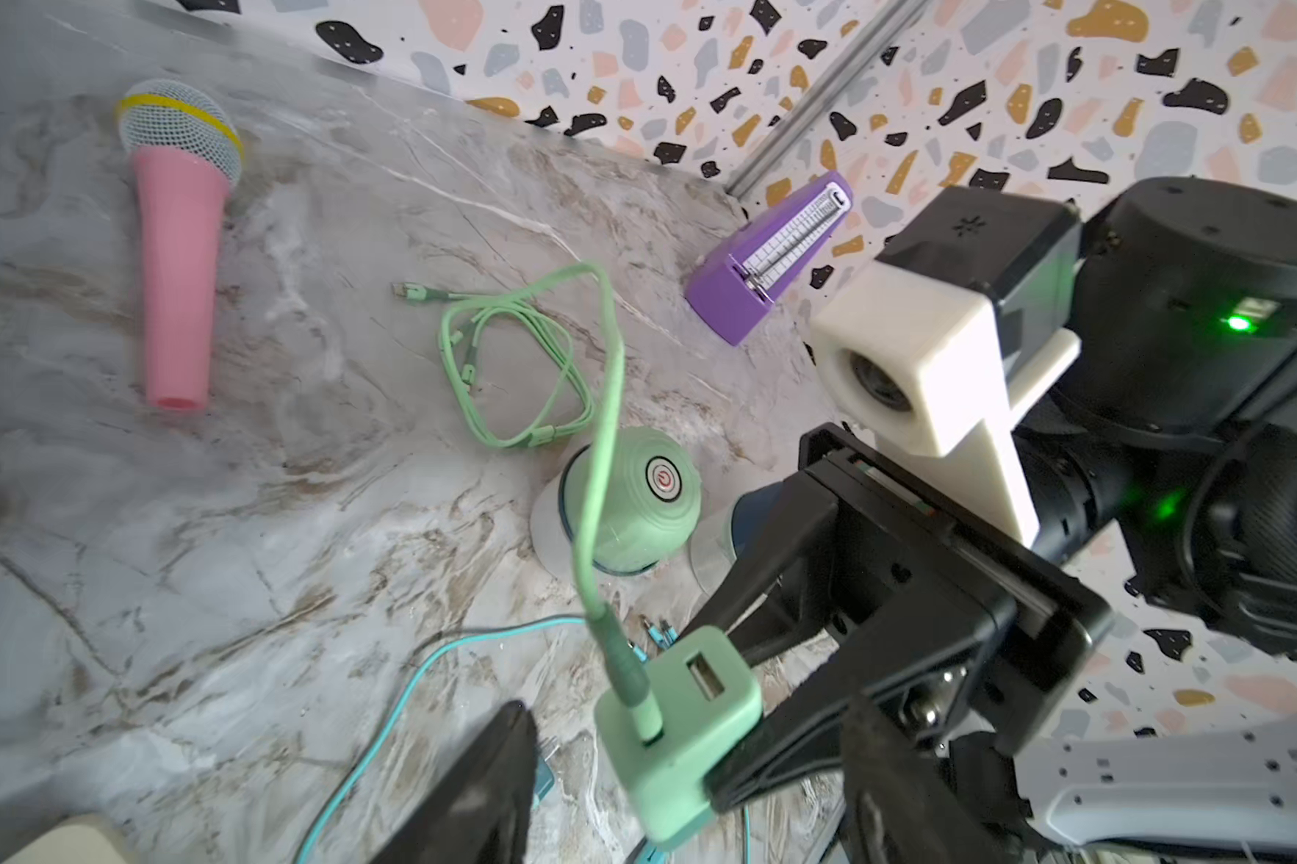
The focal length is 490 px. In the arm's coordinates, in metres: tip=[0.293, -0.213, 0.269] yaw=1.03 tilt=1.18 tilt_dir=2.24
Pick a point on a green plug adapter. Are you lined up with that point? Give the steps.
Green plug adapter: at (705, 688)
Where the gripper would land if lowered straight down: (595, 732)
Gap right in the image ≈ 0.022 m
Gap up in the image ≈ 0.010 m
Image right, in the arm's axes = (cos(yaw), sin(yaw)) = (cos(1.03), sin(1.03)) = (0.515, 0.857)
Image up, in the arm's axes = (-sin(yaw), cos(yaw)) = (-0.857, 0.515)
Move = gap right × image right + gap up × image up = 0.022 × (0.515, 0.857) + 0.010 × (-0.857, 0.515) = (0.003, 0.024) m
Target = tip + move = (0.293, -0.213) + (0.003, 0.024) = (0.296, -0.189) m
Length of the move = √(0.003² + 0.024²) = 0.024 m
Lined up (within 0.02 m)? 0.024 ≥ 0.02, so no
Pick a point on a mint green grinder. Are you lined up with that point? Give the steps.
Mint green grinder: at (656, 488)
Where the gripper would land if lowered straight down: (595, 732)
Gap right in the image ≈ 0.091 m
Gap up in the image ≈ 0.134 m
Image right, in the arm's axes = (cos(yaw), sin(yaw)) = (cos(1.03), sin(1.03)) = (0.515, 0.857)
Image up, in the arm's axes = (-sin(yaw), cos(yaw)) = (-0.857, 0.515)
Move = gap right × image right + gap up × image up = 0.091 × (0.515, 0.857) + 0.134 × (-0.857, 0.515) = (-0.068, 0.147) m
Target = tip + move = (0.293, -0.213) + (-0.068, 0.147) = (0.225, -0.066) m
Length of the move = √((-0.068)² + 0.147²) = 0.162 m
Lined up (within 0.02 m)? 0.162 ≥ 0.02, so no
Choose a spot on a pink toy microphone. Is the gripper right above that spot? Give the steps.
Pink toy microphone: at (181, 142)
Where the gripper would land if lowered straight down: (595, 732)
Gap right in the image ≈ -0.184 m
Gap up in the image ≈ 0.258 m
Image right, in the arm's axes = (cos(yaw), sin(yaw)) = (cos(1.03), sin(1.03)) = (0.515, 0.857)
Image up, in the arm's axes = (-sin(yaw), cos(yaw)) = (-0.857, 0.515)
Move = gap right × image right + gap up × image up = -0.184 × (0.515, 0.857) + 0.258 × (-0.857, 0.515) = (-0.316, -0.025) m
Target = tip + move = (0.293, -0.213) + (-0.316, -0.025) = (-0.023, -0.238) m
Length of the move = √((-0.316)² + (-0.025)²) = 0.317 m
Lined up (within 0.02 m)? 0.317 ≥ 0.02, so no
